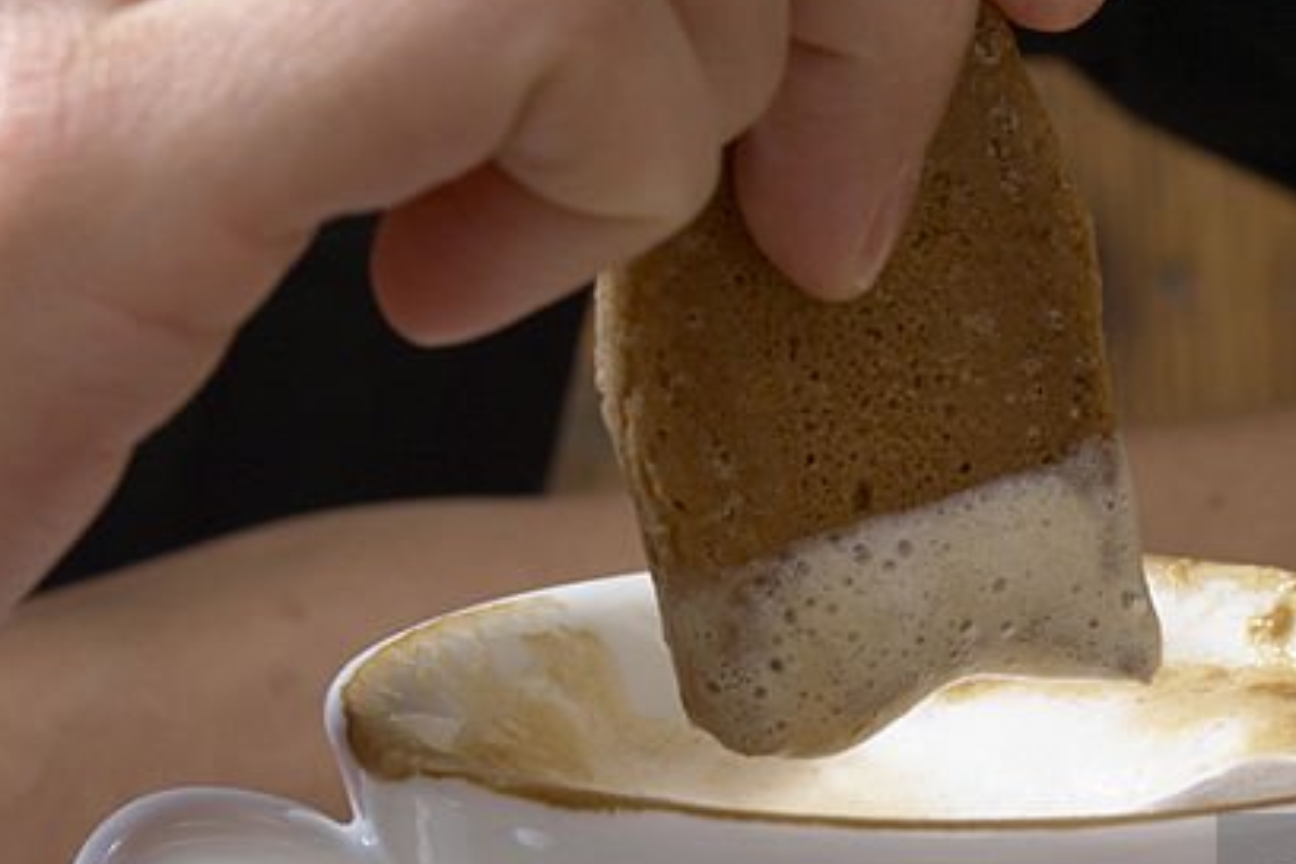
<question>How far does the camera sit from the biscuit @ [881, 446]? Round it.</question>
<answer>~0.42 metres.</answer>
